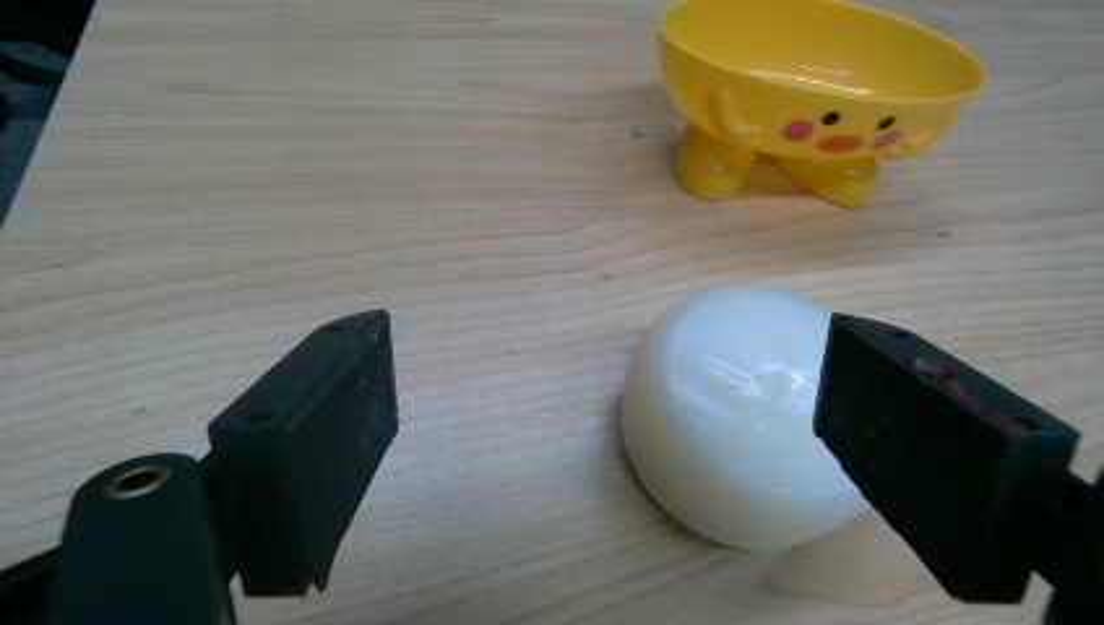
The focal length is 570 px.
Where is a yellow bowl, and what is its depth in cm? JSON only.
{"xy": [844, 55], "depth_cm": 24.0}
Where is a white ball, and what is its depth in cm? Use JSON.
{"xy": [732, 462], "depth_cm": 12.7}
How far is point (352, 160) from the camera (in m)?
0.215
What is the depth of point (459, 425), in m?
0.157
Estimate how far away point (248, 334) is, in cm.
16.4
